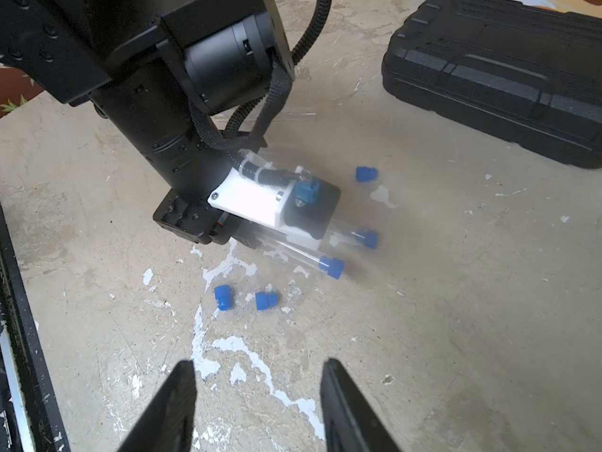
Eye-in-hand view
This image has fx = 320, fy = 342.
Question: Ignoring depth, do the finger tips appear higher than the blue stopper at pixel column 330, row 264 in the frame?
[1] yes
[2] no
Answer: 2

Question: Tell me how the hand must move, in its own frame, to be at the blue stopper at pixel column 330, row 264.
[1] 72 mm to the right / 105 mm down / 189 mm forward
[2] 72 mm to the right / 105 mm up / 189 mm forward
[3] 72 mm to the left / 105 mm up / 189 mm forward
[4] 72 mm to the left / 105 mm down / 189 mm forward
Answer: 1

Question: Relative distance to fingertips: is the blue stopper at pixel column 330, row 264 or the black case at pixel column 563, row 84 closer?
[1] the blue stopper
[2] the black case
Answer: 1

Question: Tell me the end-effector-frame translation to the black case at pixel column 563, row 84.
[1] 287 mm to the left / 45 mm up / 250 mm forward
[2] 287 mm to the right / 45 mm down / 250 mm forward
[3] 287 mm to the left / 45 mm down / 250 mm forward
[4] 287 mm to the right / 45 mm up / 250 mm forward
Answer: 4

